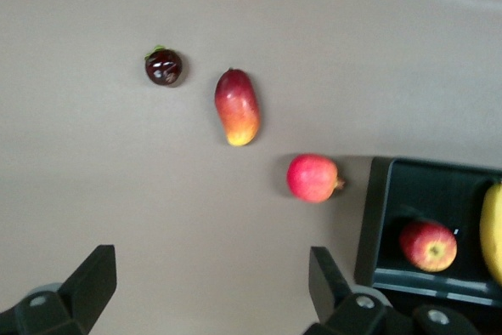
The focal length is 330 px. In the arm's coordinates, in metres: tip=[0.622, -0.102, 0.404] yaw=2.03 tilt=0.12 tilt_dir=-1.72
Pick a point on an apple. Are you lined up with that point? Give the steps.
Apple: pixel (427, 241)
Going straight down, the gripper lands at: (250, 169)
Offset right in the image ≈ 0.262 m
Offset up in the image ≈ -0.103 m
Image right, in the arm's axes = (cos(yaw), sin(yaw)) = (cos(2.03), sin(2.03)) = (-0.443, 0.896)
Image up, in the arm's axes = (-sin(yaw), cos(yaw)) = (-0.896, -0.443)
Move = offset right × image right + offset up × image up = 0.262 × (-0.443, 0.896) + (-0.103) × (-0.896, -0.443) = (-0.024, 0.280) m
Goal = tip + move = (0.622, -0.102) + (-0.024, 0.280) = (0.598, 0.178) m
Length of the move = √((-0.024)² + 0.280²) = 0.281 m
Lined up (within 0.02 m)? 0.281 ≥ 0.02, so no
